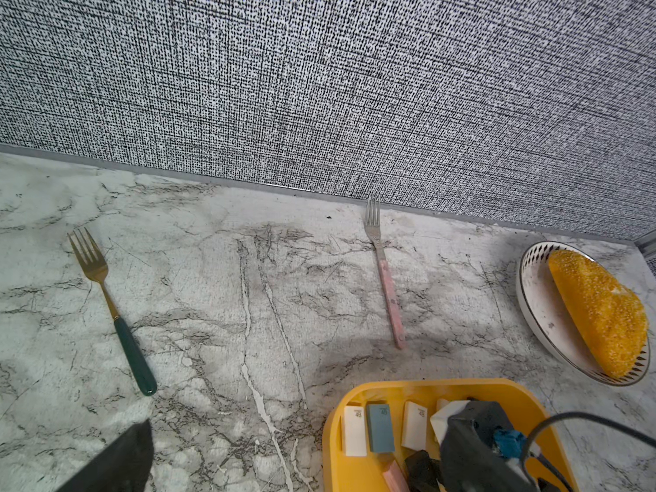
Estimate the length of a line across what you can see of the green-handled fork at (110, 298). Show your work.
True size: about 20.1 cm
Edges: (77, 230), (155, 391)
Apparent size = sqrt((155 - 77)^2 + (391 - 230)^2) = 179 px
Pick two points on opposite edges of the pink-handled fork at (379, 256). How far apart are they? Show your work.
True size: about 21.3 cm
Edges: (368, 199), (397, 348)
Apparent size = sqrt((397 - 368)^2 + (348 - 199)^2) = 152 px
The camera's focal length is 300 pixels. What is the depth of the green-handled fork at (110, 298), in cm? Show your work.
Distance from the camera = focal length * true size / apparent size = 300 * 20.1 / 179 = 33.7 cm
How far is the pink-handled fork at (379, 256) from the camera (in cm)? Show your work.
Distance from the camera = focal length * true size / apparent size = 300 * 21.3 / 152 = 42.0 cm
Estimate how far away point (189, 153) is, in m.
0.420
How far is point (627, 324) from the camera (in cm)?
37.1
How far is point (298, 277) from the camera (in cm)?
38.3
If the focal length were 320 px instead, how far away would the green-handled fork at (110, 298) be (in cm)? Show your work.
Distance from the camera = focal length * true size / apparent size = 320 * 20.1 / 179 = 35.9 cm
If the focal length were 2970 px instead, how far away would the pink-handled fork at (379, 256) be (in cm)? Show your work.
Distance from the camera = focal length * true size / apparent size = 2970 * 21.3 / 152 = 416.2 cm
